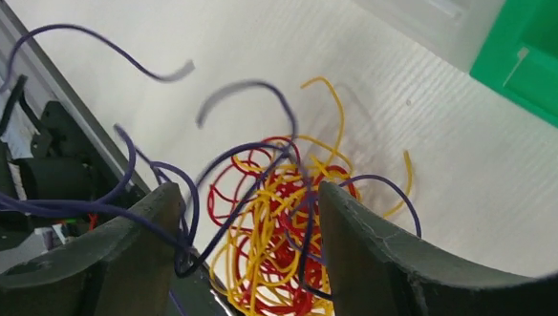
- point (209, 270) camera range: 12.5 inches
- point (73, 270) depth: 2.8 inches
- measured depth of point (138, 0): 13.6 inches
- point (436, 242) vs point (489, 37) farther: point (436, 242)
- closer to camera (point (86, 27) vs point (468, 136)): point (468, 136)
- d(point (138, 0), point (73, 270)): 13.0 inches
- direct distance point (468, 136)–point (436, 242): 2.3 inches
